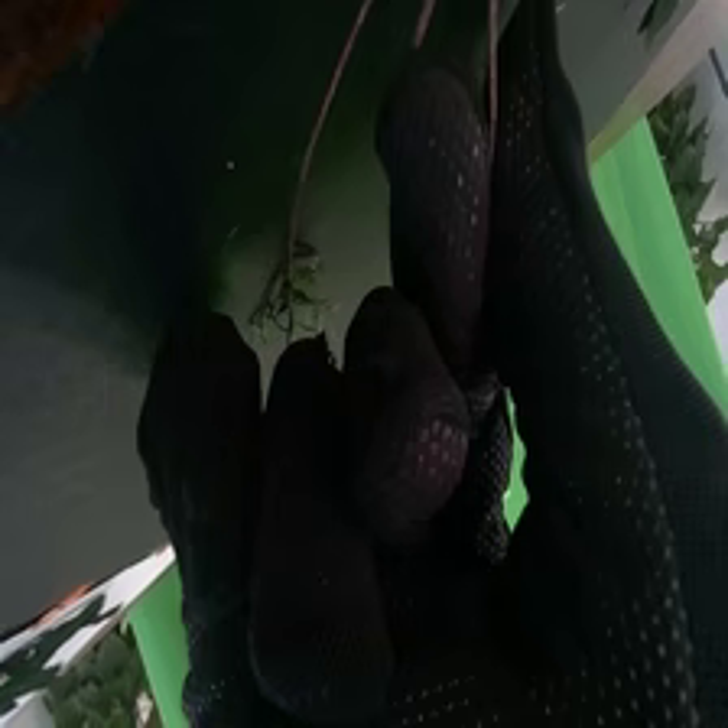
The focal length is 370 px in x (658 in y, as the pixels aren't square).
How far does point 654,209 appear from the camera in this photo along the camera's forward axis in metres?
1.15

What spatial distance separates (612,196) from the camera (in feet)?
3.85

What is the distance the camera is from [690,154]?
2.29 metres

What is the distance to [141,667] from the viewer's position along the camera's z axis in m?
2.53

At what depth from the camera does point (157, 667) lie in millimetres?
1255

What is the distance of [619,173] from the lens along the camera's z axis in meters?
1.17

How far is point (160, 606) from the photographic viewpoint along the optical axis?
4.155 feet

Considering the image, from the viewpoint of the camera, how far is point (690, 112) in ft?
7.38

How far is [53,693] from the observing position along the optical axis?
2376 mm
